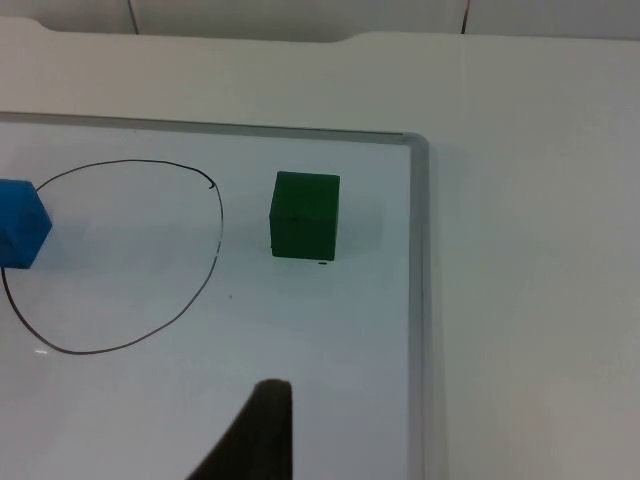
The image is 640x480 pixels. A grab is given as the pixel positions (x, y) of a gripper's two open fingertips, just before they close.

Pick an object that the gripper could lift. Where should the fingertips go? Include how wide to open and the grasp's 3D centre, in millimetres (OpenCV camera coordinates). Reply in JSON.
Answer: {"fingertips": [[262, 218], [351, 223]], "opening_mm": 72, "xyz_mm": [-10, -29, 487]}

